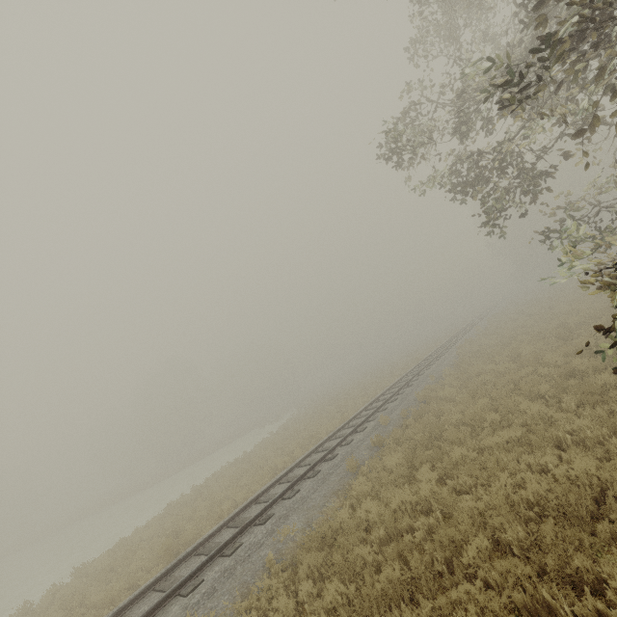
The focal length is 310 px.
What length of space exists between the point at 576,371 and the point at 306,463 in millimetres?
10252

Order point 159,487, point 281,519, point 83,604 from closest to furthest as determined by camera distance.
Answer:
point 281,519 < point 83,604 < point 159,487

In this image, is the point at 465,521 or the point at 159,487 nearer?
the point at 465,521

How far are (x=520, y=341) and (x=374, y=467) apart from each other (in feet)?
42.5

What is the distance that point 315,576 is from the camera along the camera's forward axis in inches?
247

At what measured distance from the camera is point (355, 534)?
6.65 metres

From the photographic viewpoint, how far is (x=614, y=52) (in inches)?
162

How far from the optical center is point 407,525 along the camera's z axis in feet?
21.4

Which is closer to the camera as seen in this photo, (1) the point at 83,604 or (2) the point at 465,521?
(2) the point at 465,521

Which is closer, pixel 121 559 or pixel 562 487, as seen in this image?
pixel 562 487

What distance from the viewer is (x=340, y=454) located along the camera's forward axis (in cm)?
1205

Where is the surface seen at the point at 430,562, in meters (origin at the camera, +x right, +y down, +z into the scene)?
(1.93, 4.02, 4.88)

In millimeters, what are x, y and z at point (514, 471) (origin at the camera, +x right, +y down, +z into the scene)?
(4298, 3412, 6441)

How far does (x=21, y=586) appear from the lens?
74.2 feet

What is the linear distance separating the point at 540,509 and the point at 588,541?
112 centimetres

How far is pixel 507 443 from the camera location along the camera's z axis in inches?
318

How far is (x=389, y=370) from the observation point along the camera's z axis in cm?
3422

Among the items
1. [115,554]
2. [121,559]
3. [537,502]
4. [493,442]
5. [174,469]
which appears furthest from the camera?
[174,469]
